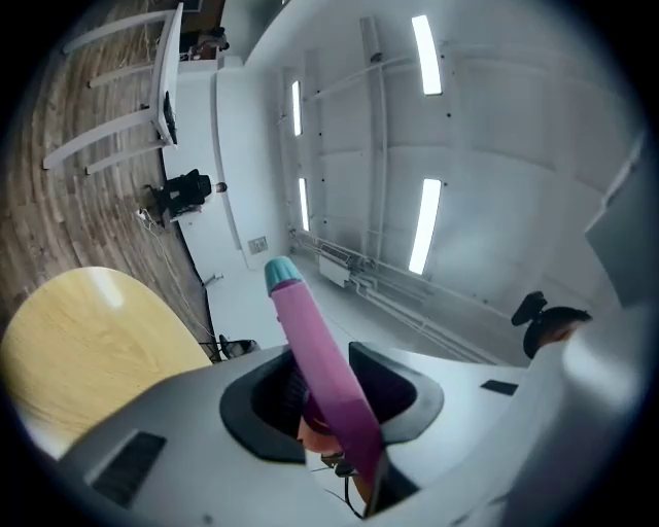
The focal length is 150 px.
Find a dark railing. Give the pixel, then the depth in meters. I don't see the dark railing anywhere in the frame.
